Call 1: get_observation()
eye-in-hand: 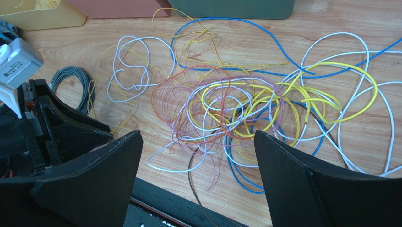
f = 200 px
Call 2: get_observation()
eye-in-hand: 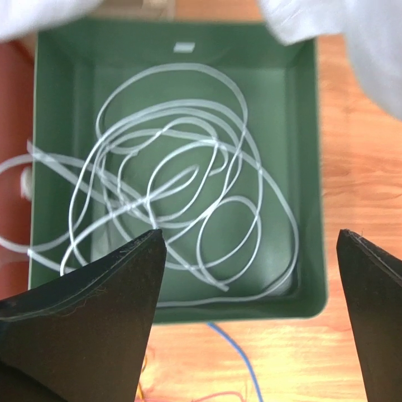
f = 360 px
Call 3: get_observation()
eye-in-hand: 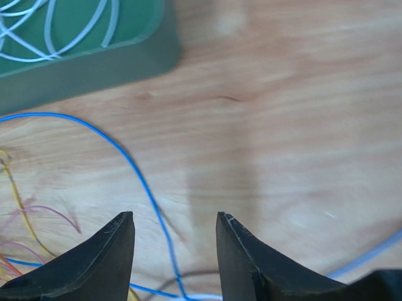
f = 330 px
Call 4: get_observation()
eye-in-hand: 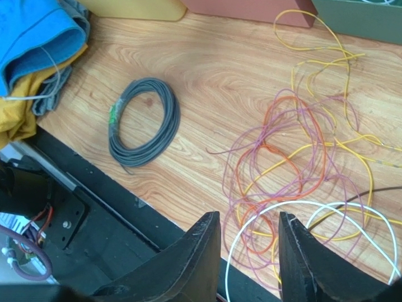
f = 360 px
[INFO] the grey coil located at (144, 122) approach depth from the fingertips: 0.288m
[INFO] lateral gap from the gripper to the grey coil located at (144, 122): Left by 0.142m
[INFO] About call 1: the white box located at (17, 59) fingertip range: 0.195m
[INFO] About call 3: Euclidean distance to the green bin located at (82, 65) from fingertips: 0.088m
